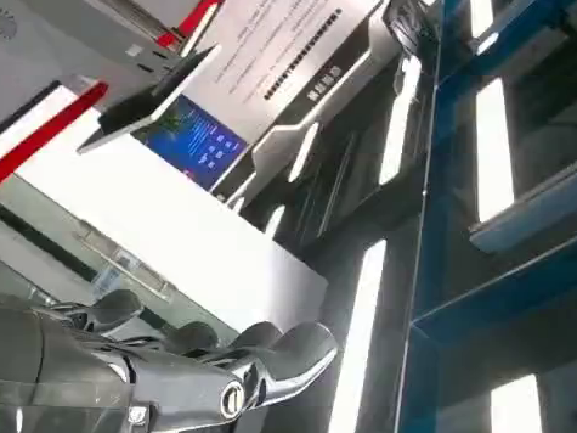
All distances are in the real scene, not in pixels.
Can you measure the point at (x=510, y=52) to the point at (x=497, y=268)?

2.08m

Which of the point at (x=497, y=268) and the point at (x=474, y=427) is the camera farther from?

the point at (x=497, y=268)

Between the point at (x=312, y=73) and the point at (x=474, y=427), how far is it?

5.36m

